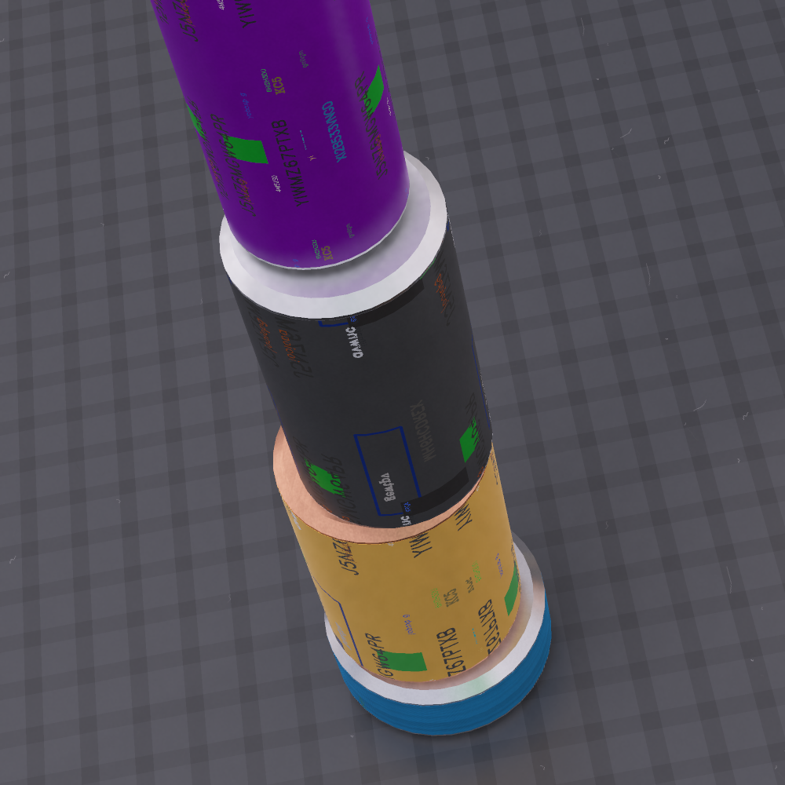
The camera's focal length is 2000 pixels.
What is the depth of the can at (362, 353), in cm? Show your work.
Real span ≈ 6.4 cm
Edge pixels: (267, 388), (469, 316)
Span in the image = sqrt((469 - 267)^2 + (388 - 316)^2) = 214 px
Depth = focal length * real span / span in the image = 2000 * 6.4 / 214 = 59.8 cm
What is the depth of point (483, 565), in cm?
69.2
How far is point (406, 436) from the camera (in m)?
0.604
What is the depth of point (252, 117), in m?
0.502
